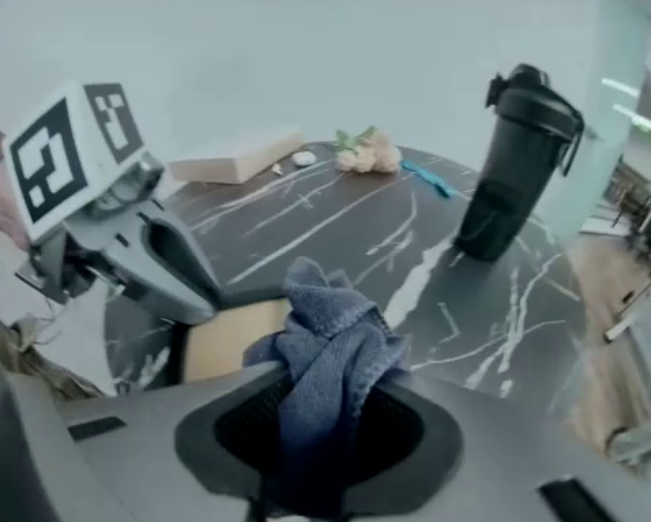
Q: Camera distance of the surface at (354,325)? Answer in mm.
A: 99 mm
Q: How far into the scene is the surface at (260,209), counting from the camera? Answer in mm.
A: 312 mm
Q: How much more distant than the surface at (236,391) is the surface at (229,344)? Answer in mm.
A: 91 mm
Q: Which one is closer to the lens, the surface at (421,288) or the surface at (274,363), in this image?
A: the surface at (274,363)
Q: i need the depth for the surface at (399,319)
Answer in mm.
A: 174 mm
